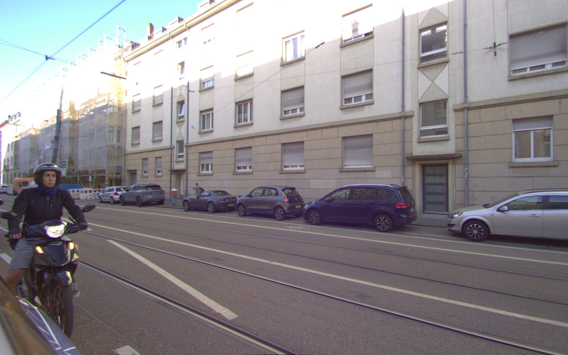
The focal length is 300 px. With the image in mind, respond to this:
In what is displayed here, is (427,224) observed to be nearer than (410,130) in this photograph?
Yes

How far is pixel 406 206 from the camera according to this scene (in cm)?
1001

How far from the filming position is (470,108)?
1209cm

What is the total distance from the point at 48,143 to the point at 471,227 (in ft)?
167

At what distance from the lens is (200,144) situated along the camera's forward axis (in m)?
23.1

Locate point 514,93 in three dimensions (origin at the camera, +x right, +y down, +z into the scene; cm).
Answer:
(900, -308, 1128)

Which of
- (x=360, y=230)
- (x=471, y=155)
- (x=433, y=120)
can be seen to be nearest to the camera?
(x=360, y=230)

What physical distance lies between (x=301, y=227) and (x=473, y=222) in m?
5.50

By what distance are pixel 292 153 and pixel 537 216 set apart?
39.5 ft

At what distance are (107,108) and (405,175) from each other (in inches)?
1146

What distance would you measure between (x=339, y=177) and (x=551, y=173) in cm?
831

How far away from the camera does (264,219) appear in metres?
14.0

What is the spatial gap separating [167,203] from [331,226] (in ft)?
57.2

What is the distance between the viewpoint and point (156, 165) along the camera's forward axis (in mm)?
27572

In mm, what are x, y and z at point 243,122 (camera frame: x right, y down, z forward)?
(-2540, -3718, 20766)

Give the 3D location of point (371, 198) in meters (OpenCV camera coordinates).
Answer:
(3.33, 0.78, 10.66)

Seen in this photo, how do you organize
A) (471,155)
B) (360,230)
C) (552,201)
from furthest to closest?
(471,155) > (360,230) > (552,201)

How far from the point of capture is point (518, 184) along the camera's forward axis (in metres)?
11.1

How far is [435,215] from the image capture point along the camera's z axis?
42.2 ft

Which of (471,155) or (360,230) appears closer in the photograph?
(360,230)

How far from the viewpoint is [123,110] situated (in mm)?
31112

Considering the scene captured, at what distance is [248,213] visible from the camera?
14.7 metres

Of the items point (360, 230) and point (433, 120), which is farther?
point (433, 120)
